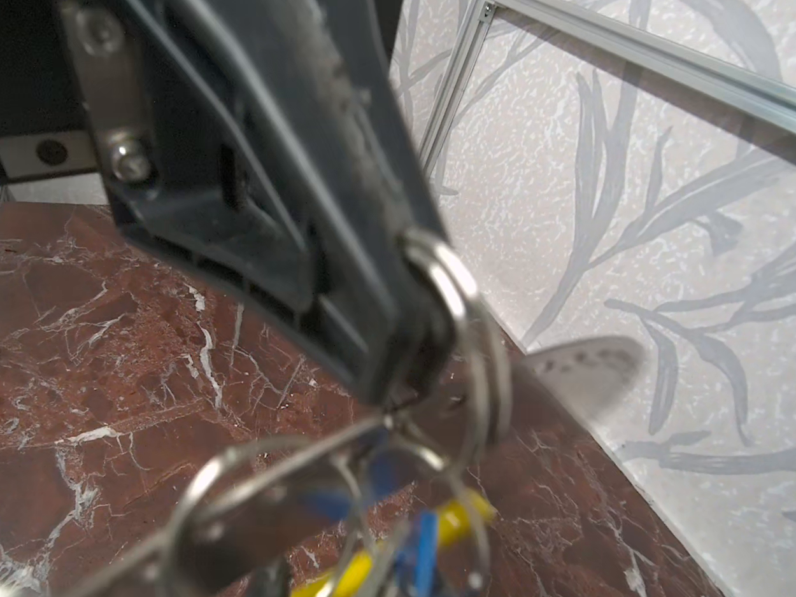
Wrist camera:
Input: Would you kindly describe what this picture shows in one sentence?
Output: A black gripper finger holds a metal ring with blurry blue and yellow items hanging below, over a reddish-brown marbled surface beside a wall with a grey leaf pattern.
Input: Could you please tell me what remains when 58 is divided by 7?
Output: The remainder is 2 when 58 is divided by 7.
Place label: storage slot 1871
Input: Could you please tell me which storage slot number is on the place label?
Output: The storage slot number is 1871.
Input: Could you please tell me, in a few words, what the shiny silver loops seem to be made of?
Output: Shiny metal
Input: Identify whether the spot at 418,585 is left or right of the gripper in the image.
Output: right
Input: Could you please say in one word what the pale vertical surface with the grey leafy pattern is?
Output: Wall
